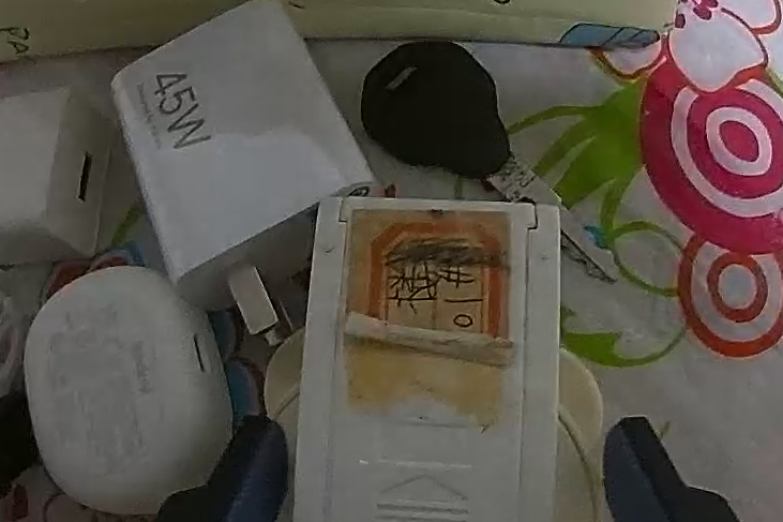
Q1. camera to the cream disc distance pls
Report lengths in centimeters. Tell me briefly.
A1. Roughly 12.1 cm from the viewpoint.

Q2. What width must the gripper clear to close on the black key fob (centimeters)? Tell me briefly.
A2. 3.5 cm or so.

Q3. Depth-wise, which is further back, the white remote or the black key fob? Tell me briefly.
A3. The black key fob, by depth.

